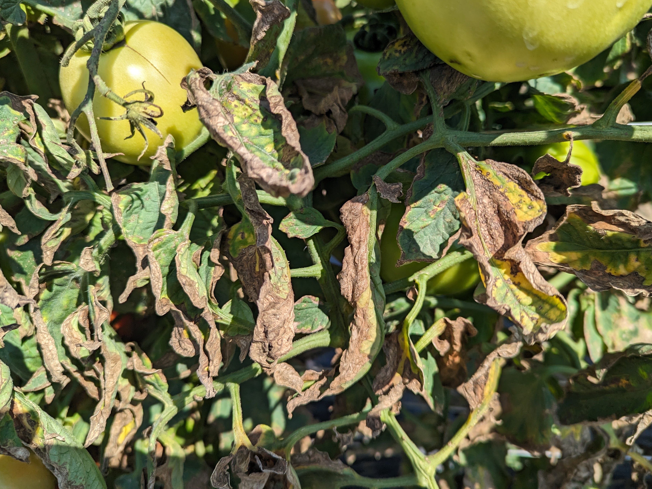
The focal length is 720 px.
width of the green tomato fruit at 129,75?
about 6.4 cm

